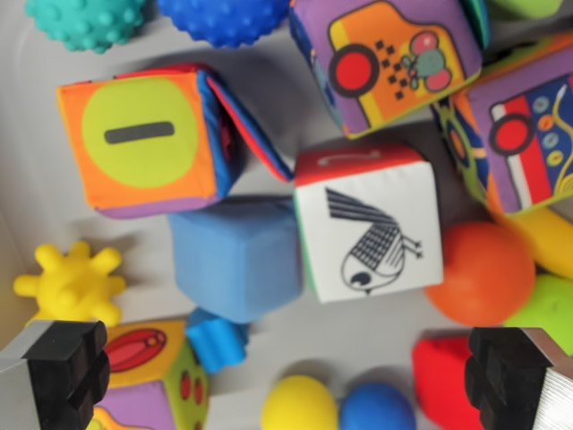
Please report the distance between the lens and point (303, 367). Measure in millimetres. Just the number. 385
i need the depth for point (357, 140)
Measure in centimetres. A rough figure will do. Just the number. 32
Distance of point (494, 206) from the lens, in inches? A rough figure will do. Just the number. 10
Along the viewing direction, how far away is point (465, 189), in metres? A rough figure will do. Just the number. 0.33
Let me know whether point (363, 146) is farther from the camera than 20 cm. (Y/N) Y
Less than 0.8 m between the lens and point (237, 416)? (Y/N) Y
